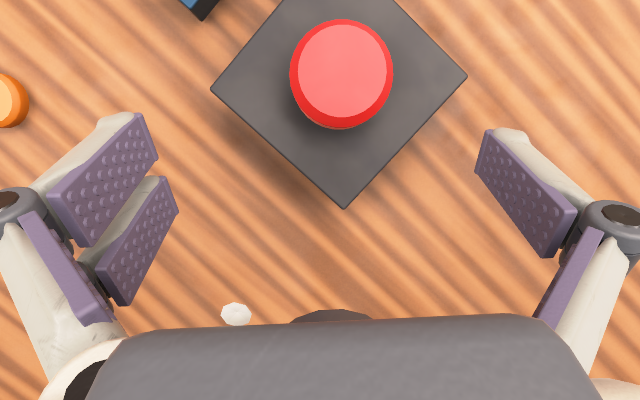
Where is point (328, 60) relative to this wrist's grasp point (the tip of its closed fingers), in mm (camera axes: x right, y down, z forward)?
(5, -61, 58)

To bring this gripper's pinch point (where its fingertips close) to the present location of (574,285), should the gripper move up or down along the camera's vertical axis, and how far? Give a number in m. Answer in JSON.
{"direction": "down", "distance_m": 0.033}

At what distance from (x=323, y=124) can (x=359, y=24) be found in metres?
0.058

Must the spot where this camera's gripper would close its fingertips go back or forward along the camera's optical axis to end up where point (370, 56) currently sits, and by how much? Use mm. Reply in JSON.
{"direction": "forward", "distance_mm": 58}

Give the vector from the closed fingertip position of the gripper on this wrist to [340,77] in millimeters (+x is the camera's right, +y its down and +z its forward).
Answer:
(11, -52, 59)

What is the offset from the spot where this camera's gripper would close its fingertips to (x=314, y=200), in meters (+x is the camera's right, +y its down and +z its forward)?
(-0.005, 0.016, 0.153)

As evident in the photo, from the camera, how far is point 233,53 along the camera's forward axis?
26.6 centimetres

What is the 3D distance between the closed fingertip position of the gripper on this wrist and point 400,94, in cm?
11.8

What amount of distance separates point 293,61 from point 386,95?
0.056m

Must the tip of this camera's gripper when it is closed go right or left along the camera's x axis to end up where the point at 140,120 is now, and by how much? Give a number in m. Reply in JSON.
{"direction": "left", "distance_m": 0.061}

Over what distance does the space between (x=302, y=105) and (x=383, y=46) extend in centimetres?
5.6

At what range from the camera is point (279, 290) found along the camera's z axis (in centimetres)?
29.6

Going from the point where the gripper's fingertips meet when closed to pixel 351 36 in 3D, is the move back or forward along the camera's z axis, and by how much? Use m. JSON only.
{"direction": "forward", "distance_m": 0.056}

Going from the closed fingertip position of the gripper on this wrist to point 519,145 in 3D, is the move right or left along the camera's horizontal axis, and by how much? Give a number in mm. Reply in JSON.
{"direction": "right", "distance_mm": 66}

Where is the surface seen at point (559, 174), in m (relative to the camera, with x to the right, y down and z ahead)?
(0.070, -0.007, 0.101)

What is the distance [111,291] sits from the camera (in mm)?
103

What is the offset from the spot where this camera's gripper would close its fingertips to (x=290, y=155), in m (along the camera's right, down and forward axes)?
(-0.020, -0.014, 0.097)

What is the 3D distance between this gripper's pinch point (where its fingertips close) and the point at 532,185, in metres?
0.070

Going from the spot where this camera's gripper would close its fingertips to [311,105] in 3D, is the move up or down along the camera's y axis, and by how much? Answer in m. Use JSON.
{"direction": "up", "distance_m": 0.037}

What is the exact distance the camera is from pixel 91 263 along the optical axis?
0.332ft
